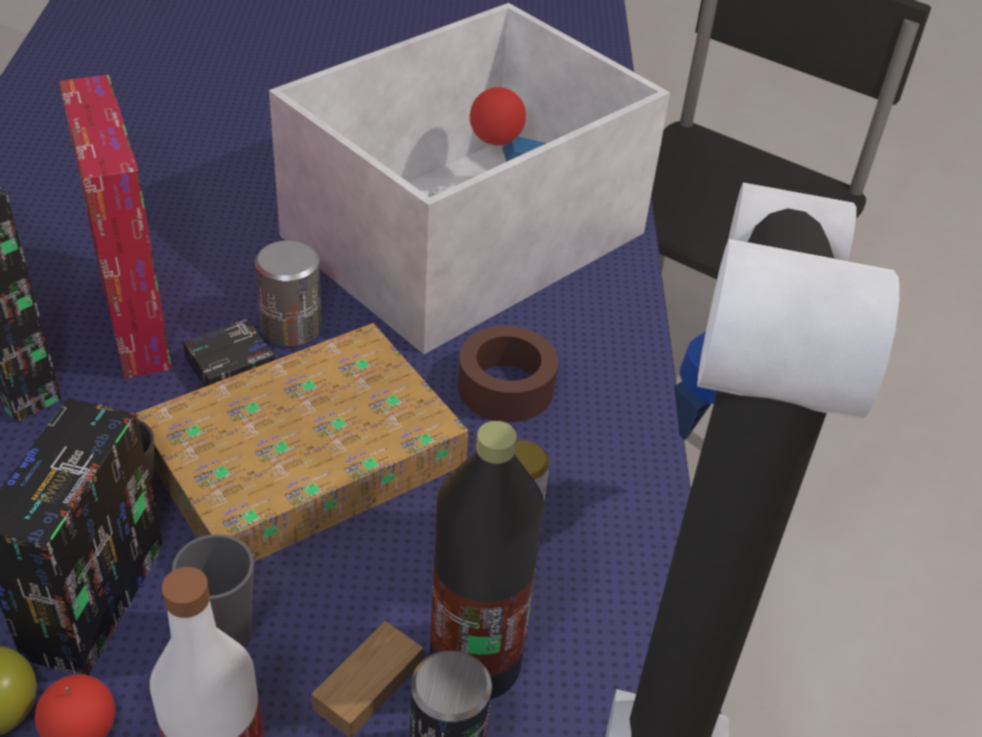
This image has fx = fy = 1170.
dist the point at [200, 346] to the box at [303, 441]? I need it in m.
0.22
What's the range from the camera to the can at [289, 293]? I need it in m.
1.36
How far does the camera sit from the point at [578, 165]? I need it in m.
1.43
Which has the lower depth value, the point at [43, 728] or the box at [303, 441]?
point at [43, 728]
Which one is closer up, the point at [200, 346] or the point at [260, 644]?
point at [260, 644]
